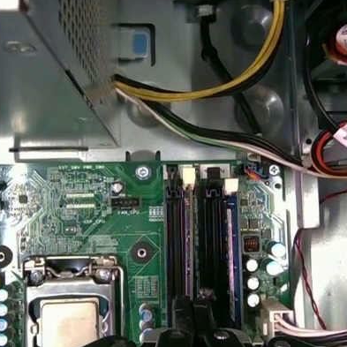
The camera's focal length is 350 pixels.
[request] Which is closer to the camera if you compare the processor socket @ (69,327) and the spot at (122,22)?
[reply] the processor socket @ (69,327)
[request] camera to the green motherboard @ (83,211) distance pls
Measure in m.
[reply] 0.189 m
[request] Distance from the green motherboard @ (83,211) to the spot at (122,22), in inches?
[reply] 4.5 in
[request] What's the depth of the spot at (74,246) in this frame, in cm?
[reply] 18.8 cm
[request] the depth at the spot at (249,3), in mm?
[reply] 214 mm
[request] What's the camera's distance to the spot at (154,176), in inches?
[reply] 7.6 in
